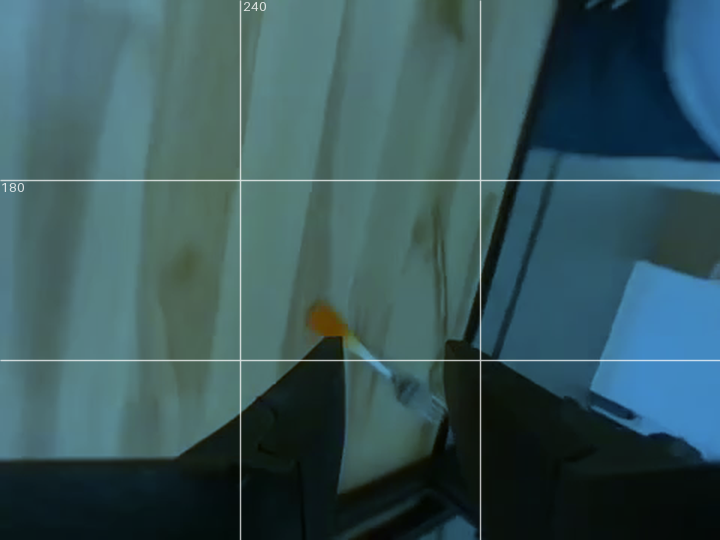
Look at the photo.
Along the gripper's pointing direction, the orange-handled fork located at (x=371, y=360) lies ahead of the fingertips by 201 millimeters.
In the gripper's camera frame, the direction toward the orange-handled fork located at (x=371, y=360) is down.
